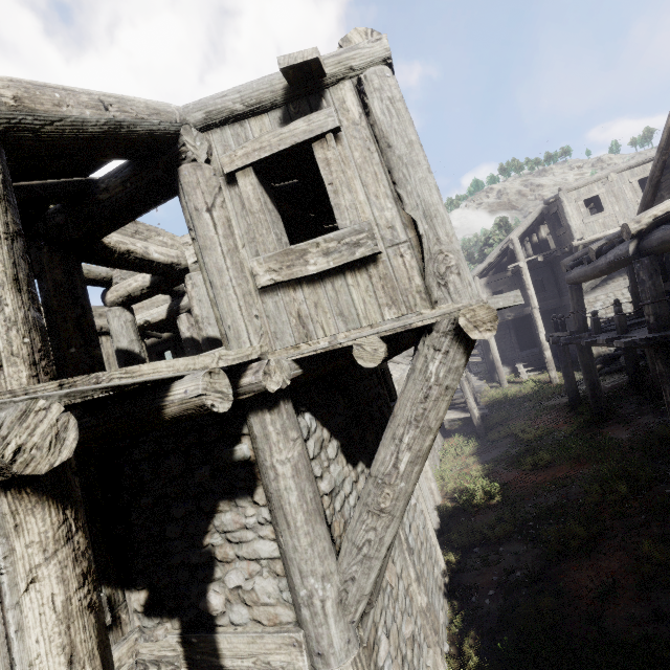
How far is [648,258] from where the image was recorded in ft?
25.1

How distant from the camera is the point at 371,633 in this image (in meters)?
3.80

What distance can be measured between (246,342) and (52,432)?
2085mm

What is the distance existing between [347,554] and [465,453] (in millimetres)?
13571

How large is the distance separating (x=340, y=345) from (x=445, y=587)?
7286 millimetres

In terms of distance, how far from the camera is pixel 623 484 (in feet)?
24.8

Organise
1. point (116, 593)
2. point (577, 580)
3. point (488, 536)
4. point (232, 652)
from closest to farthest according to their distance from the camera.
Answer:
point (232, 652) → point (116, 593) → point (577, 580) → point (488, 536)

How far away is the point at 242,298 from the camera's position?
11.7ft

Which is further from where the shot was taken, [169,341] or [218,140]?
[169,341]

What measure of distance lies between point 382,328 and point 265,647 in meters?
3.43

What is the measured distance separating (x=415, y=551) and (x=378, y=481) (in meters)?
4.14

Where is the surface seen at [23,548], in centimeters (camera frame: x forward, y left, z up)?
(146, 136, -93)

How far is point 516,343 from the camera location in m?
24.5

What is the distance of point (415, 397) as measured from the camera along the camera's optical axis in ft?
10.0

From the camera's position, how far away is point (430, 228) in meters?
2.98

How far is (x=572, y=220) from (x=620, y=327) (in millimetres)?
11093

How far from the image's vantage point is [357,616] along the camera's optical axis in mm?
3334

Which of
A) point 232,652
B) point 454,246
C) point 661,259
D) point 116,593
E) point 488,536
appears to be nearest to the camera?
point 454,246

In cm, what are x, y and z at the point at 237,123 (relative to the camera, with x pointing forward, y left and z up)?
(371, 108, 235)

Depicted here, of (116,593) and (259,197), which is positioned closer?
(259,197)

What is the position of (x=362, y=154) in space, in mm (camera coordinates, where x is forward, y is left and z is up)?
(3250, -269, 1752)

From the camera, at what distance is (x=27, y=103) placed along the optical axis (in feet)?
6.63

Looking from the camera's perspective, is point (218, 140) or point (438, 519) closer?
point (218, 140)
